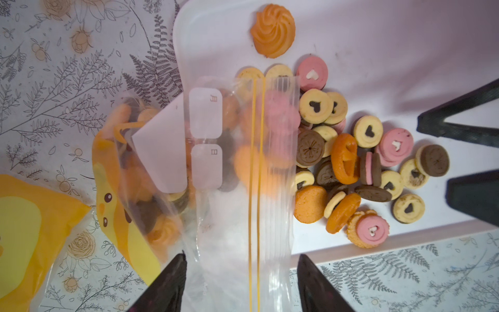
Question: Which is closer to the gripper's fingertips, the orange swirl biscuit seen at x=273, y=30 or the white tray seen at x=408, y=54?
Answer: The orange swirl biscuit.

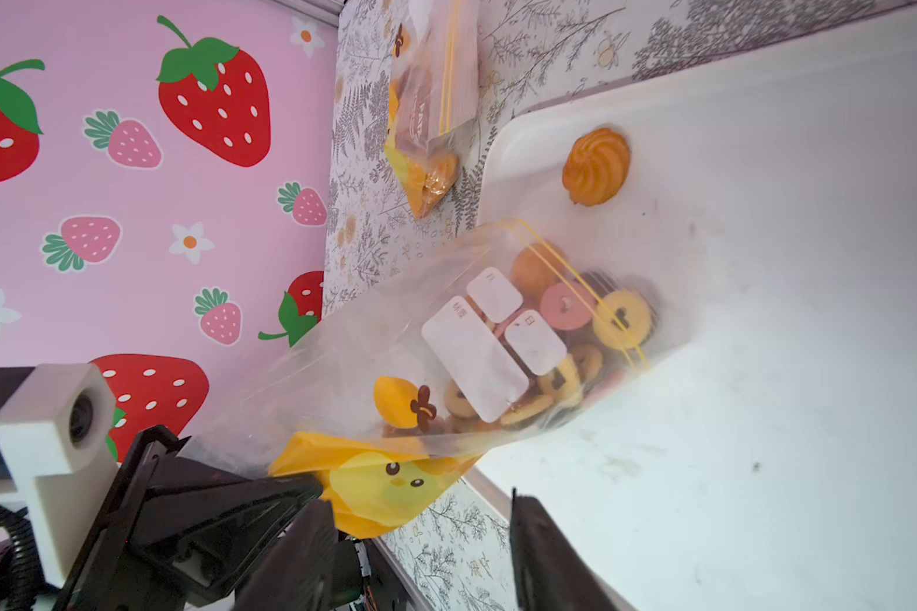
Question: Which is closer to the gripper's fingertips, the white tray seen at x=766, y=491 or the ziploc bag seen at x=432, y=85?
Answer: The white tray.

